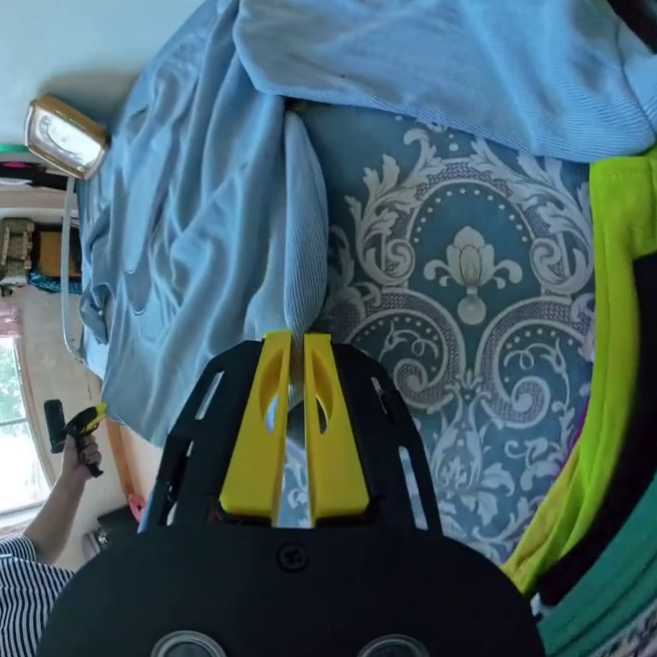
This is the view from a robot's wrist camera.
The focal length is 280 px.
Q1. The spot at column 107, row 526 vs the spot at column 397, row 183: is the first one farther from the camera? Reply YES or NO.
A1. YES

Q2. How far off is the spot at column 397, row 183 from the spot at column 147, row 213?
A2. about 57.9 centimeters

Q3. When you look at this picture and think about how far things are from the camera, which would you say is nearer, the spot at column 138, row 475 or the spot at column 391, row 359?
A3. the spot at column 391, row 359

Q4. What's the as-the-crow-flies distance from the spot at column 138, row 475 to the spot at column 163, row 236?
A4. about 412.9 centimeters

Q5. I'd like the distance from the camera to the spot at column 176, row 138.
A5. about 43.7 centimeters

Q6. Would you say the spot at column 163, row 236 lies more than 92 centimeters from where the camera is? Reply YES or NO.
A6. NO

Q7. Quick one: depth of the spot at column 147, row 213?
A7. about 52.6 centimeters

